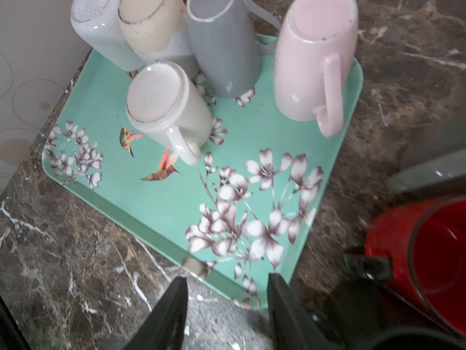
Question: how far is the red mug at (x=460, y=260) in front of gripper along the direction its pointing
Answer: 6.4cm.

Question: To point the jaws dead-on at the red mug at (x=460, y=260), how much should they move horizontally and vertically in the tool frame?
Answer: Right: 21.9cm and down: 6.3cm.

